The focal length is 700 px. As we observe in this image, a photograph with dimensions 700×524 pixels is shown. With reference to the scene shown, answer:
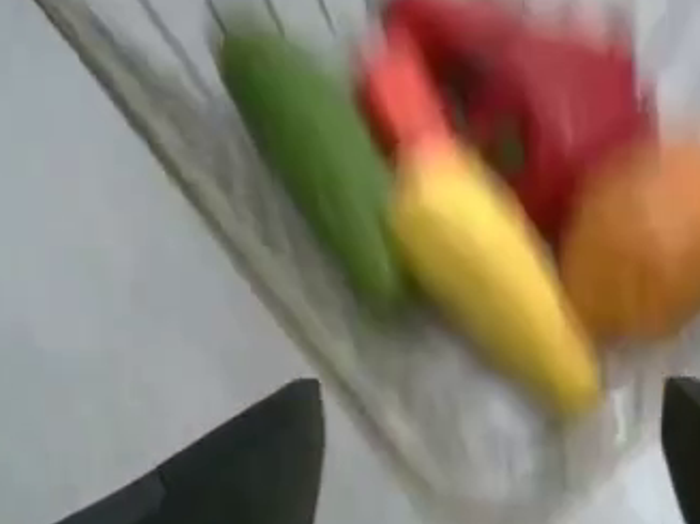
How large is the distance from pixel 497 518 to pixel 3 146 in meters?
0.334

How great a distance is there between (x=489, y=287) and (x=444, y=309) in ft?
0.094

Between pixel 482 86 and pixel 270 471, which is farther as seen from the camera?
pixel 482 86

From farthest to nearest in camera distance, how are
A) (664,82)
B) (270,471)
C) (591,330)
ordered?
(664,82) → (591,330) → (270,471)

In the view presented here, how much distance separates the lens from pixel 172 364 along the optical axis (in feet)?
1.116

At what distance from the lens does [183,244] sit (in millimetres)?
365

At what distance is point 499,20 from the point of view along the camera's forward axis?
0.314m

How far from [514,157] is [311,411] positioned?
8.50 inches

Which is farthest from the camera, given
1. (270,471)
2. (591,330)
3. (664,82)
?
(664,82)

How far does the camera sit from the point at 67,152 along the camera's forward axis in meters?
0.405

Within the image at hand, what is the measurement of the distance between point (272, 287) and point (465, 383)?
105mm

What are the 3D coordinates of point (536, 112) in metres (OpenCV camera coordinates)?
(0.076, -0.060, 0.278)

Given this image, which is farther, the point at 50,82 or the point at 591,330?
the point at 50,82

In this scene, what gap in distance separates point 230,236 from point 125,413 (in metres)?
0.098

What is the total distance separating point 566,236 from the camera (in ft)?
0.913

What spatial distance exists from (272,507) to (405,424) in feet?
0.746

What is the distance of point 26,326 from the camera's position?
0.367 meters

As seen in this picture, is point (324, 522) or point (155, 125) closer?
point (324, 522)

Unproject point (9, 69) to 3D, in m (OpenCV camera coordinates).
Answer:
(-0.197, -0.112, 0.439)

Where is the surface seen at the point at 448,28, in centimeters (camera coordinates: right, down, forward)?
(4.6, -10.7, 32.3)

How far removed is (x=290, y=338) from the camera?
0.332m

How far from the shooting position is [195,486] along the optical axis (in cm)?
7.2

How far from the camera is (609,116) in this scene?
0.270 meters
